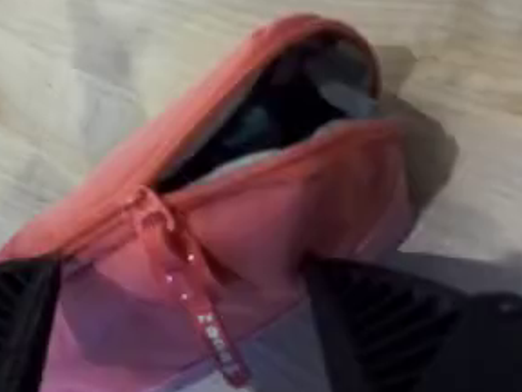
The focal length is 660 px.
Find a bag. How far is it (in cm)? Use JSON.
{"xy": [256, 182], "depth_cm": 18.8}
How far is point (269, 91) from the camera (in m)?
0.21
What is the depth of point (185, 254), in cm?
19.5
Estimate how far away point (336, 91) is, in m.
0.21
